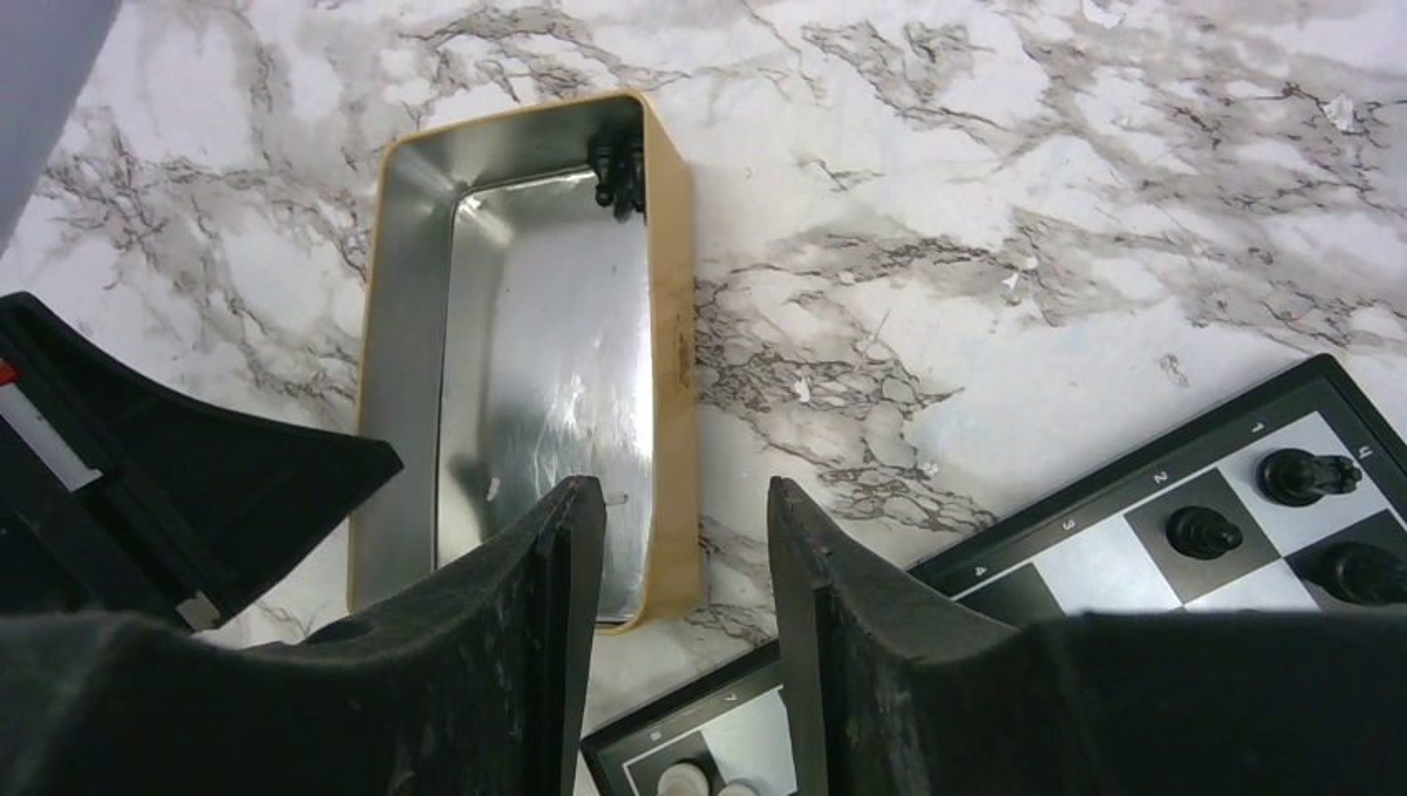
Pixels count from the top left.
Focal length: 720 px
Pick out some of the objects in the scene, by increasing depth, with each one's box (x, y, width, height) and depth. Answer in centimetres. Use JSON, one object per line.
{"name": "black chess piece", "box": [1314, 542, 93, 63], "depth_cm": 20.7}
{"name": "black chess piece", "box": [1256, 448, 106, 59], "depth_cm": 21.0}
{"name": "chessboard", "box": [582, 355, 825, 441], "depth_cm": 21.1}
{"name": "black chess piece", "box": [1166, 506, 77, 55], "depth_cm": 21.2}
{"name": "black chess piece", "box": [587, 141, 29, 66], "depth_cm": 30.1}
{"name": "black chess piece", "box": [614, 158, 21, 64], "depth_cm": 30.3}
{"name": "metal tray", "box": [348, 93, 349, 537], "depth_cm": 31.4}

